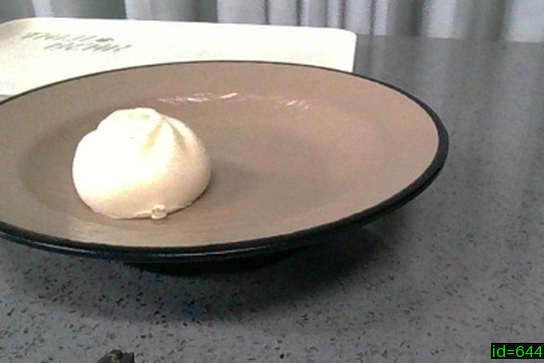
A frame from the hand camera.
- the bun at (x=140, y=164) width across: 5.6 centimetres
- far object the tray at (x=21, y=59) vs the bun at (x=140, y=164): the tray
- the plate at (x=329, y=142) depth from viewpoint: 30.7 centimetres
